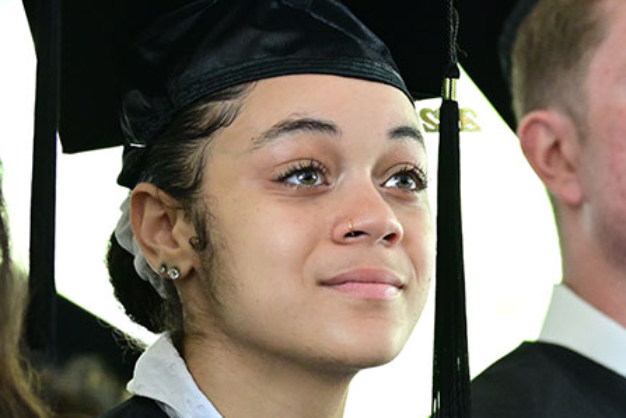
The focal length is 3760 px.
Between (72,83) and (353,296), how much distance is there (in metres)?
0.82

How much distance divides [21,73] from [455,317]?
3.81 m

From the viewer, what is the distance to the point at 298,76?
4.85 meters

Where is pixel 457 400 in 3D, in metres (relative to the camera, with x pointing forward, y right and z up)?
(5.13, 0.20, -0.26)

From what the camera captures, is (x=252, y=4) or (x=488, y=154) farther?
(x=488, y=154)

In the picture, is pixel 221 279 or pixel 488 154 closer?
pixel 221 279

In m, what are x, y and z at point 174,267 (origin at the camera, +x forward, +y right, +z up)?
(4.90, -0.18, -0.08)

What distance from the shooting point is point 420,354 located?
9.29m

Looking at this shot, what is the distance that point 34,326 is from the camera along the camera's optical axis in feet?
14.0

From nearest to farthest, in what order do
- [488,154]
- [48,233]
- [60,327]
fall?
[48,233] → [60,327] → [488,154]

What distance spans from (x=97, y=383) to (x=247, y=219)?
9.80 ft

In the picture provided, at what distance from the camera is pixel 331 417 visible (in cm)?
482

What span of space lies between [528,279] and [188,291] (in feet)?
14.1

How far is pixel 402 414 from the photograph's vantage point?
9094 mm

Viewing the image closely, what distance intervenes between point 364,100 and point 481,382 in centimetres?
131

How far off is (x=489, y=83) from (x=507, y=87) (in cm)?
6

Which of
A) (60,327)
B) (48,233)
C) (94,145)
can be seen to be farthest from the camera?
(60,327)

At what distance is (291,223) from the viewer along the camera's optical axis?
4653 mm

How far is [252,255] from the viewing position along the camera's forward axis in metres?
4.70

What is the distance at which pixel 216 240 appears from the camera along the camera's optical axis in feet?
15.7

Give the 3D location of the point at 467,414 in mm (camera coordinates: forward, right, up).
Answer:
(5140, 210, -280)

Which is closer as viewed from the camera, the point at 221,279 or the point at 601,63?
the point at 221,279

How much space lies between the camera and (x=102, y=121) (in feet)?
17.5
